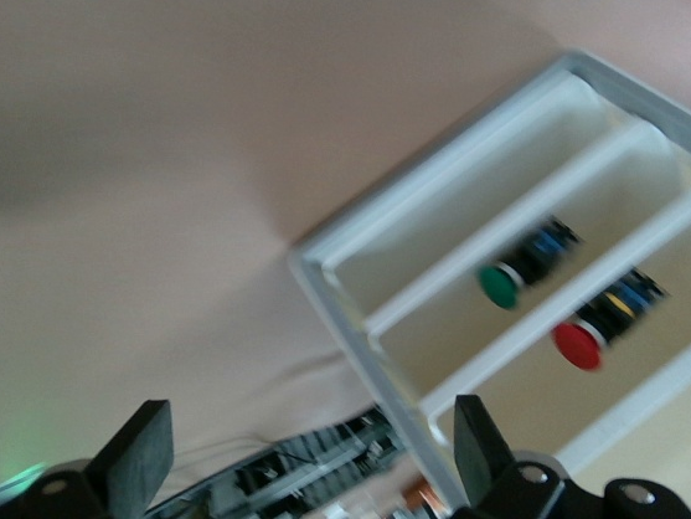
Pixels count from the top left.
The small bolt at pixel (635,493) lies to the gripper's right.
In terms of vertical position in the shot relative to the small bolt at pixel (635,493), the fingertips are further up.
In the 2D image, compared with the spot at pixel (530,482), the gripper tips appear higher.
